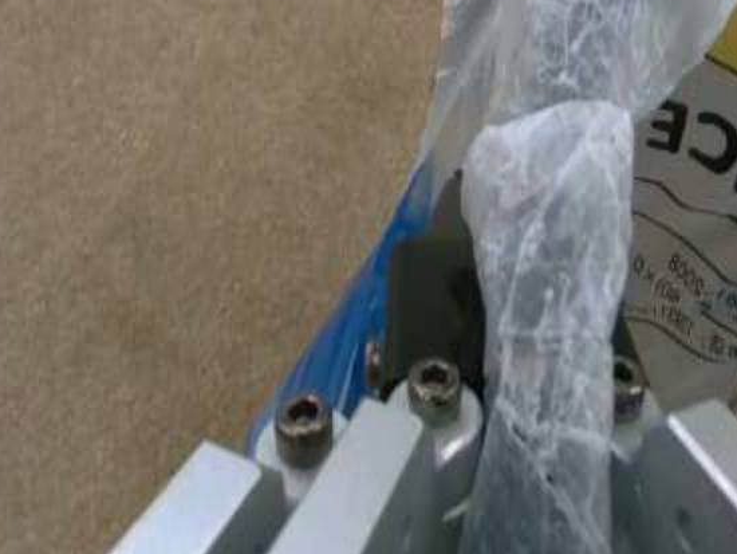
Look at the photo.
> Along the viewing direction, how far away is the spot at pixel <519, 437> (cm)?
9.0
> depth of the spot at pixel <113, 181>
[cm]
42.0
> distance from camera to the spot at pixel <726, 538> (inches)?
2.9
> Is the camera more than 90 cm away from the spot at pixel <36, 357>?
no
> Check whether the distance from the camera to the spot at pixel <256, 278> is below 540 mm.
yes
